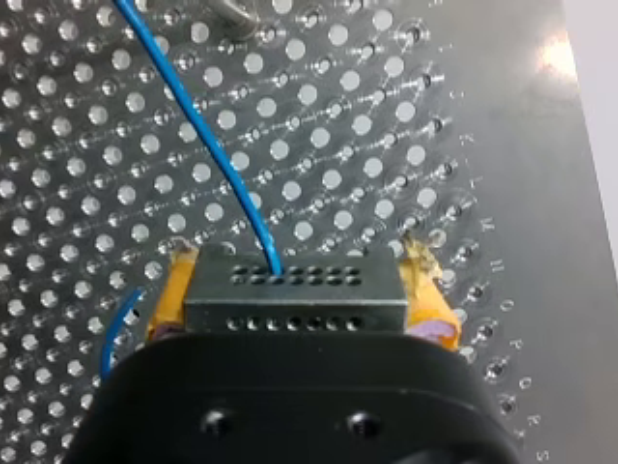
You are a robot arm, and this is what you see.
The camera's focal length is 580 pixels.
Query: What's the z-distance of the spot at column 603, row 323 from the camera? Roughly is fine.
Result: Around 0.30 metres
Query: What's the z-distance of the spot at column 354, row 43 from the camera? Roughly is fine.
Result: Around 0.28 metres
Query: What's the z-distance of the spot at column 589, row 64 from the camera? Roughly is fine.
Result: Around 0.29 metres
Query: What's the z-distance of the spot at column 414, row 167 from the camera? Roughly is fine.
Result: Around 0.29 metres
